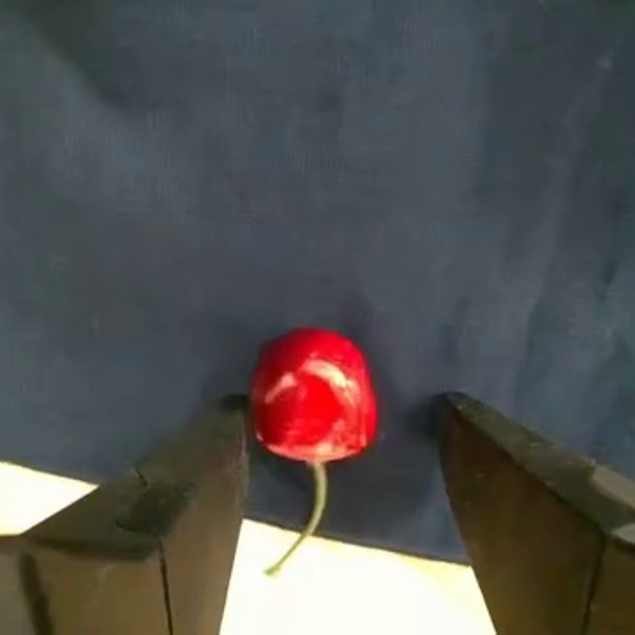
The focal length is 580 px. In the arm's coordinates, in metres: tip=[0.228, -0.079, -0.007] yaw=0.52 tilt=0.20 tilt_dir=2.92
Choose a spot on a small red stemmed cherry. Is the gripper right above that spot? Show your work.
Small red stemmed cherry: at (314, 395)
Spot straight below the gripper: (352, 417)
Gap right in the picture ≈ -0.007 m
Gap up in the picture ≈ 0.008 m
Picture right, in the arm's axes = (cos(yaw), sin(yaw)) = (cos(0.52), sin(0.52)) = (0.868, 0.497)
Picture up, in the arm's axes = (-sin(yaw), cos(yaw)) = (-0.497, 0.868)
Move = gap right * picture right + gap up * picture up = -0.007 * (0.868, 0.497) + 0.008 * (-0.497, 0.868) = (-0.010, 0.003) m
Target = tip + move = (0.228, -0.079) + (-0.010, 0.003) = (0.218, -0.076) m
Distance to move = sqrt((-0.010)^2 + 0.003^2) = 0.010 m
Lined up (within 0.02 m)? 0.010 < 0.02, so yes
